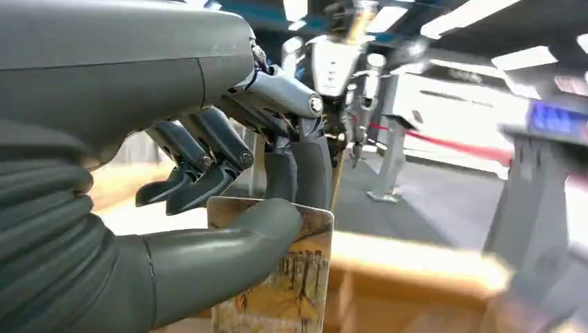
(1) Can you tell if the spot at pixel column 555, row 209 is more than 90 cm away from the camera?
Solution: yes
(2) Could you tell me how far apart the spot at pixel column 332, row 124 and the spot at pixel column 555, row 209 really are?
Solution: ~131 cm
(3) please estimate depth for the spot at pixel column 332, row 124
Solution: ~214 cm
